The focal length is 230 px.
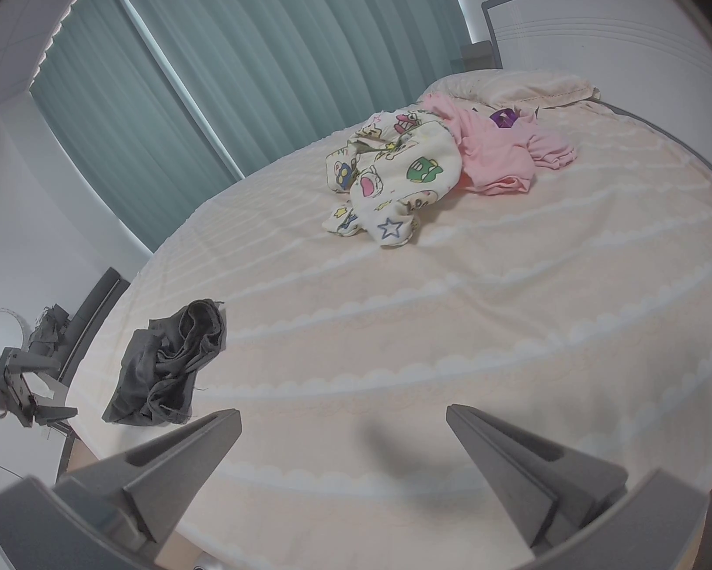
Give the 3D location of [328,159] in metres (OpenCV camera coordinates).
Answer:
(-0.048, -0.240, 0.402)

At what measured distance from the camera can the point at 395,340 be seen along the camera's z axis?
0.605ft

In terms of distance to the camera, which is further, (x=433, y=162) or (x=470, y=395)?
(x=433, y=162)

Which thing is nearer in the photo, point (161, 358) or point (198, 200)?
point (161, 358)

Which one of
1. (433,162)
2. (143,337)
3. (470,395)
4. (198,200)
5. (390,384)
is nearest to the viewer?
(470,395)

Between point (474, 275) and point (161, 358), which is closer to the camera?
point (474, 275)

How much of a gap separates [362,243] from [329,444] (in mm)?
221

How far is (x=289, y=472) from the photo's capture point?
133mm

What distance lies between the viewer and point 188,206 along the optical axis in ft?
5.59

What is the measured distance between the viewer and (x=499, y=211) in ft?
0.78

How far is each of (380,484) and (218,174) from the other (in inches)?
80.94

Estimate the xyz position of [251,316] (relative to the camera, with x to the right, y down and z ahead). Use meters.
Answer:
(-0.137, 0.041, 0.278)

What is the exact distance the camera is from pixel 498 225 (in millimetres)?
223

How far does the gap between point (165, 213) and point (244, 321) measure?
233.5 cm

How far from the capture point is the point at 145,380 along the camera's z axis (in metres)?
0.21

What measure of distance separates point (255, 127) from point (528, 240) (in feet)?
5.67

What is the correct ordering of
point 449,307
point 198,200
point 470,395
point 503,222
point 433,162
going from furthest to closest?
1. point 198,200
2. point 433,162
3. point 503,222
4. point 449,307
5. point 470,395

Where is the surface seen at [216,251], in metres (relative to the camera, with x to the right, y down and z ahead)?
(-0.350, -0.089, 0.507)

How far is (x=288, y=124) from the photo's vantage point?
1.30m

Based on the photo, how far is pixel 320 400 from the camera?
0.17 meters

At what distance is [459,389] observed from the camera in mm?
140

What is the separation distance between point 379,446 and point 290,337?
142 mm

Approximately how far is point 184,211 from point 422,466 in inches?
96.52
